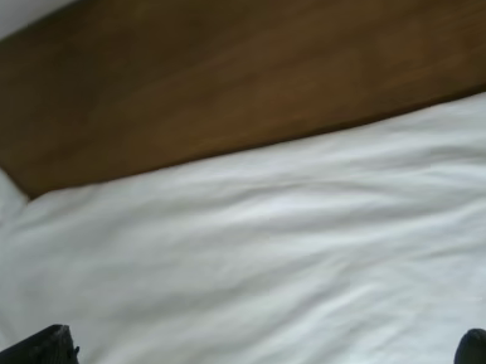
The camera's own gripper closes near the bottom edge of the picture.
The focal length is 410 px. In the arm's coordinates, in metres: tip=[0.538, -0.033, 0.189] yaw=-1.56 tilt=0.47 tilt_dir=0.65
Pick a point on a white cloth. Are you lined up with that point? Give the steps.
White cloth: pixel (271, 280)
Going straight down, the gripper lands at: (349, 236)
Gap right in the picture ≈ -0.055 m
Gap up in the picture ≈ -0.035 m
Picture right, in the arm's axes = (cos(yaw), sin(yaw)) = (cos(-1.56), sin(-1.56)) = (0.011, -1.000)
Picture up, in the arm's axes = (-sin(yaw), cos(yaw)) = (1.000, 0.011)
Move = gap right × picture right + gap up × picture up = -0.055 × (0.011, -1.000) + (-0.035) × (1.000, 0.011) = (-0.036, 0.055) m
New position = tip + move = (0.538, -0.033) + (-0.036, 0.055) = (0.502, 0.022) m
Length of the move = √((-0.036)² + 0.055²) = 0.066 m
Lined up (within 0.02 m)? 0.066 ≥ 0.02, so no
